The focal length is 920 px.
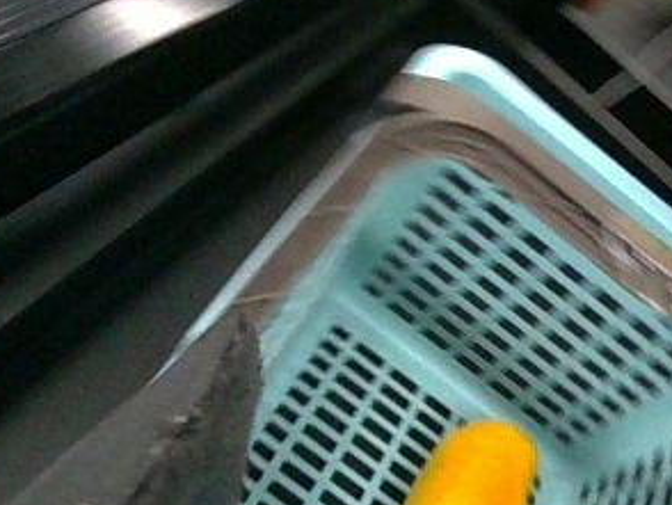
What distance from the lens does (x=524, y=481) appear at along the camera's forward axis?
53.2 cm

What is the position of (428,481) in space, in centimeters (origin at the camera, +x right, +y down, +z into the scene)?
(5.4, 13.0, 52.8)

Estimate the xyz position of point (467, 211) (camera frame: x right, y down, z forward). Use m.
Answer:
(0.079, -0.025, 0.537)

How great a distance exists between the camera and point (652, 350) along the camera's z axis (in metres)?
0.530

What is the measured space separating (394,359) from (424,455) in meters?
0.066

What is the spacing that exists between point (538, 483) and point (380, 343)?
5.27 inches

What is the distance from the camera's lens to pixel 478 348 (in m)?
0.589

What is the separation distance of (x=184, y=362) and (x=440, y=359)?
1.725 feet

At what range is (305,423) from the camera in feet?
1.786

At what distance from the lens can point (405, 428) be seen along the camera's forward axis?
57.2cm

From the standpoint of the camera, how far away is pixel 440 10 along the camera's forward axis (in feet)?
2.413

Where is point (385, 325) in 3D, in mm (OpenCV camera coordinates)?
(34, 48, 611)

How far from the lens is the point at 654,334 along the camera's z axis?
524 mm

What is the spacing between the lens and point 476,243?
1.794 ft

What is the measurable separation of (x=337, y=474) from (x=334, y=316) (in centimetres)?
10.4

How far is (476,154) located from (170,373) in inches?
7.17

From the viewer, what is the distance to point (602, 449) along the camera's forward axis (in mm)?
568

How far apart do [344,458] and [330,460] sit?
1.9 centimetres
